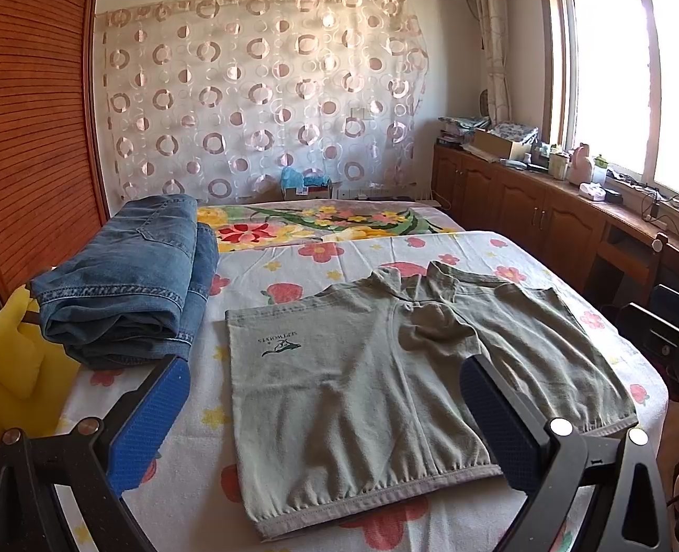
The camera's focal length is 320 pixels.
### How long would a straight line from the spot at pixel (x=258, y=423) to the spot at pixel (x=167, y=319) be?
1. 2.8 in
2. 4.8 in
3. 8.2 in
2. 4.8 in

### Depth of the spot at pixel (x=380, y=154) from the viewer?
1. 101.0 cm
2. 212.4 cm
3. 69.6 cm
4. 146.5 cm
2. 212.4 cm

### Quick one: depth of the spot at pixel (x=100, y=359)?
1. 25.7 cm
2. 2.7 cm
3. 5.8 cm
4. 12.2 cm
1. 25.7 cm

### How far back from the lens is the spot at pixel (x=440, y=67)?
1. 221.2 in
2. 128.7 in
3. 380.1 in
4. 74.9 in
4. 74.9 in

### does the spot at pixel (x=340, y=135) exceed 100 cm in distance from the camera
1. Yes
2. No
1. Yes

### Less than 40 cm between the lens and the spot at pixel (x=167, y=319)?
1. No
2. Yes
2. Yes

